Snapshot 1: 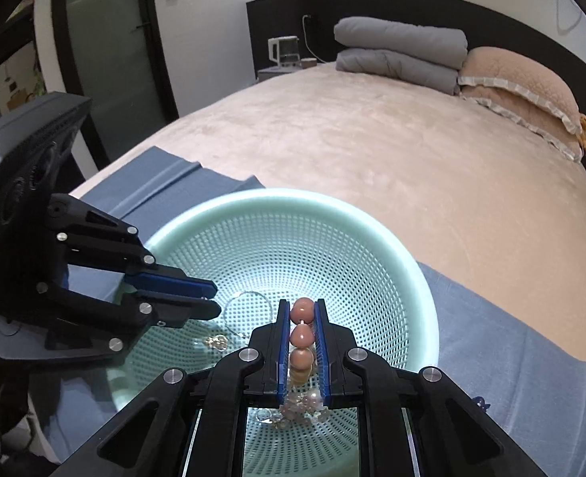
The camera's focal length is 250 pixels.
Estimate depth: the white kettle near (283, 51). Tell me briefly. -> 49.5 inches or so.
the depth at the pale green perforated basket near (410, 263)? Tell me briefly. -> Close to 5.5 inches.
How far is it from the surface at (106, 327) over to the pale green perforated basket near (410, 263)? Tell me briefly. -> They're about 6.9 inches apart.
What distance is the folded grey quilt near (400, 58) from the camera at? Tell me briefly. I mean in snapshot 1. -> 31.2 inches.
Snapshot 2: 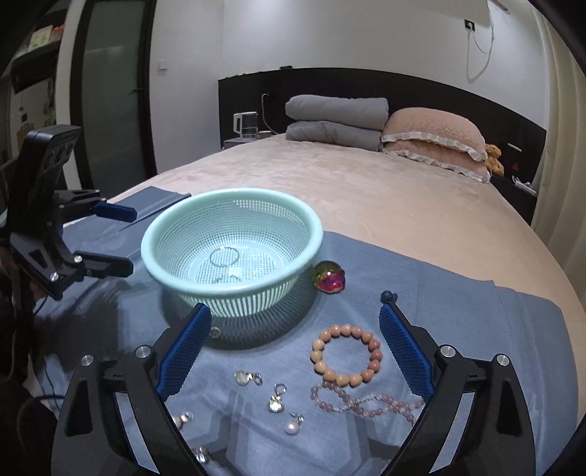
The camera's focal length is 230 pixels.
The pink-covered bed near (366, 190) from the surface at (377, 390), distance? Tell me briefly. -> That's roughly 19.8 inches.
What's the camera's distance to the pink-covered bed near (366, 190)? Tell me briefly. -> About 22.3 inches.
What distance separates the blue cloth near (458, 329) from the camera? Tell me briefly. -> Close to 8.0 inches.
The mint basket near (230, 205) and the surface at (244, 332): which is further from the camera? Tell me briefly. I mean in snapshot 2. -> Farther: the mint basket near (230, 205)
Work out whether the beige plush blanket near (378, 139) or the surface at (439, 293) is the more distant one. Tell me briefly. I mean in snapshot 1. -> The beige plush blanket near (378, 139), by depth.
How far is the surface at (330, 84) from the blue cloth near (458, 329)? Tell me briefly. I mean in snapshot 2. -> ~69.4 inches
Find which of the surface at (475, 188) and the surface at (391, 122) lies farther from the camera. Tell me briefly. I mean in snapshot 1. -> The more distant is the surface at (391, 122).
